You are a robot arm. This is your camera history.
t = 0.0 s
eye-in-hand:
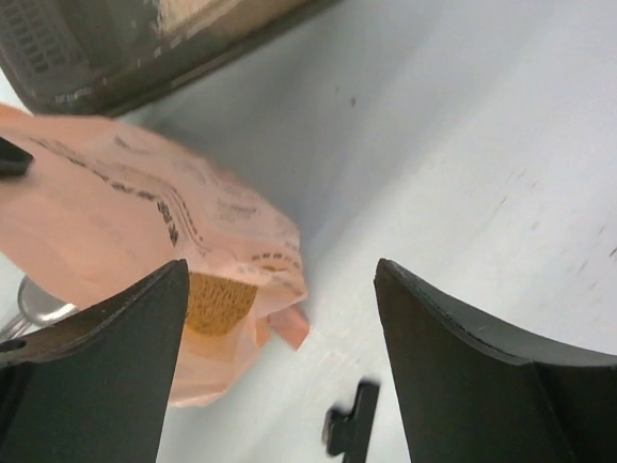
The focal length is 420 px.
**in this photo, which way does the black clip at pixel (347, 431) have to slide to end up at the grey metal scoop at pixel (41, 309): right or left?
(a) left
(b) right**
(a) left

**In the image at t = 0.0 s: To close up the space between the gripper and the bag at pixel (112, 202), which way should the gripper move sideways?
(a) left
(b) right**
(a) left

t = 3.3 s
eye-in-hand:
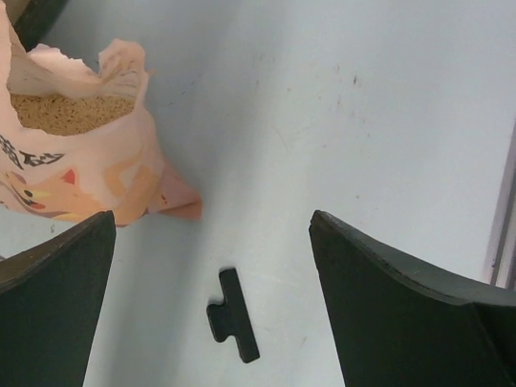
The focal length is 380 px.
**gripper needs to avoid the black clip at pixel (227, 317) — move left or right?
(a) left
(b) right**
(a) left

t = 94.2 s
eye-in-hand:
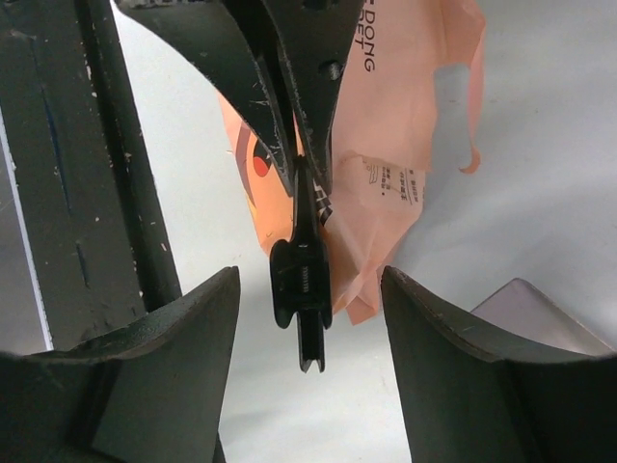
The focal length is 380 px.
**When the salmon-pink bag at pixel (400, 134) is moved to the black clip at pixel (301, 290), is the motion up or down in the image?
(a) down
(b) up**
(a) down

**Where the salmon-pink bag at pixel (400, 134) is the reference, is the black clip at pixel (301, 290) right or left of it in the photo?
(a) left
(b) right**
(a) left

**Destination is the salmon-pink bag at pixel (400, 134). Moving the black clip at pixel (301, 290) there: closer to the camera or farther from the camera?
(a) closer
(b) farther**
(b) farther

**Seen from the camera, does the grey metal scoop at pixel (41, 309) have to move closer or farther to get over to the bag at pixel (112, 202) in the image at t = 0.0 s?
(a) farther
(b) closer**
(b) closer

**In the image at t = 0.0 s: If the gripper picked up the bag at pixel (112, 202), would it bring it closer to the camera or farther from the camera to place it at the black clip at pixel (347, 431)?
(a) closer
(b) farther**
(b) farther

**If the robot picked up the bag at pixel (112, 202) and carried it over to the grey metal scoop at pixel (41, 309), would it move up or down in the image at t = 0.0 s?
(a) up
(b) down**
(b) down

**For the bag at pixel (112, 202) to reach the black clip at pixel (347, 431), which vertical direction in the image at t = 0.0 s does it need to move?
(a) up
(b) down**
(b) down

